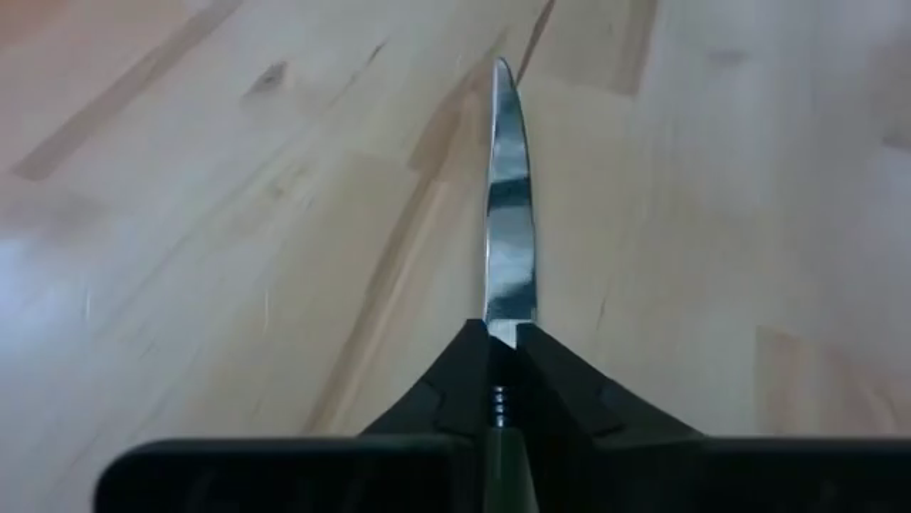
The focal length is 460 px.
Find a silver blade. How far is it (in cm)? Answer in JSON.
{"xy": [508, 214], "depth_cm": 11.5}
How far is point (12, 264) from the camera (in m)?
0.108
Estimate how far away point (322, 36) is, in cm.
15.2
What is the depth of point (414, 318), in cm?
10.6
